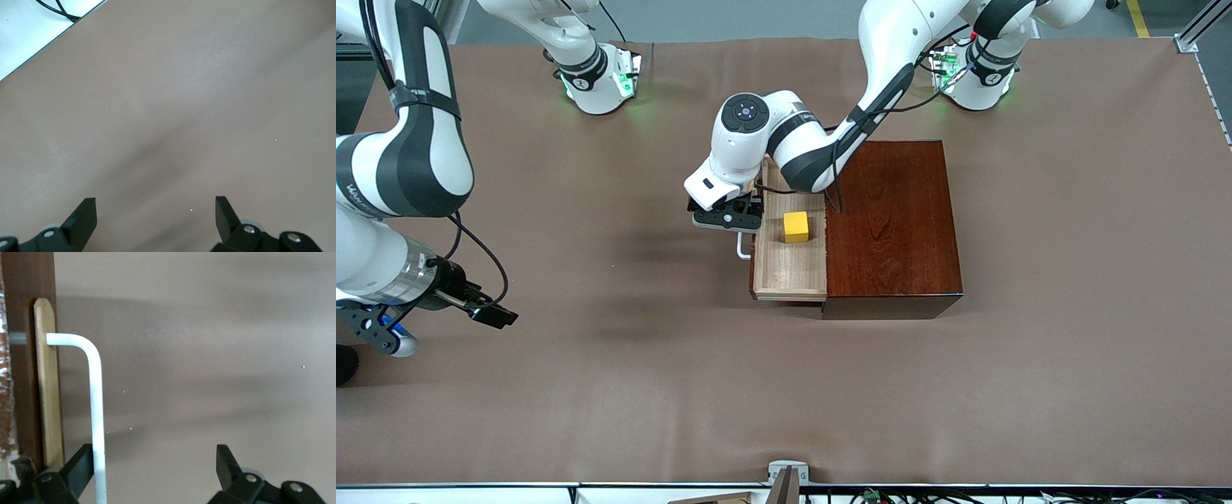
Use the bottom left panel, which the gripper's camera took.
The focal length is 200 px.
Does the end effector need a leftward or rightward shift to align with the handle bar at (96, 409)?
left

